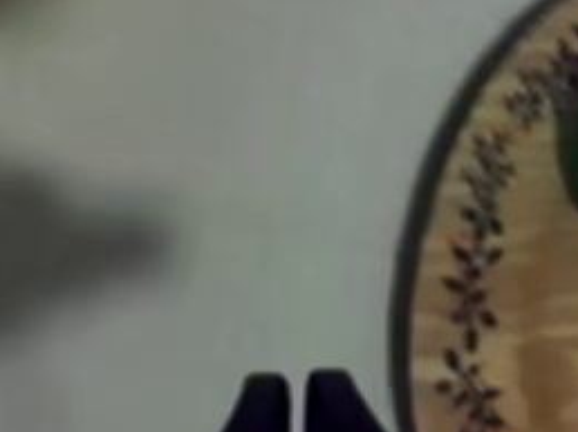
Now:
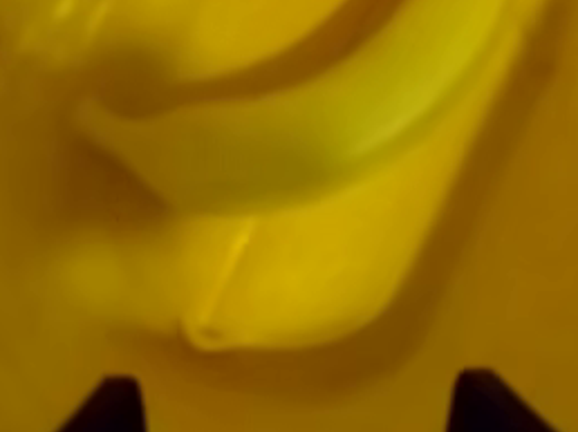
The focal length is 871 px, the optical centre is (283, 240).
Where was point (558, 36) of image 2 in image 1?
out of view
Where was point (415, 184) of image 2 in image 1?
out of view
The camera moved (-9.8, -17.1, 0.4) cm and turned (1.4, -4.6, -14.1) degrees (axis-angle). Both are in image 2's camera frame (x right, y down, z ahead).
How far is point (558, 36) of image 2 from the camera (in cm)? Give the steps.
In image 1: out of view, so can't triangulate
Depth by eye ≈ 27.8 cm
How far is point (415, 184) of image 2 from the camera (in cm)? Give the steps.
In image 1: out of view, so can't triangulate
Depth by eye ≈ 28.5 cm
